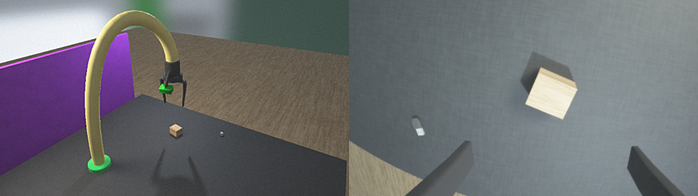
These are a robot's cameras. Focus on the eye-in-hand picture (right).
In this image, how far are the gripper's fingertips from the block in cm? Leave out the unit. 13.4
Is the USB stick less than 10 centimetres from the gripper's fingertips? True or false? false
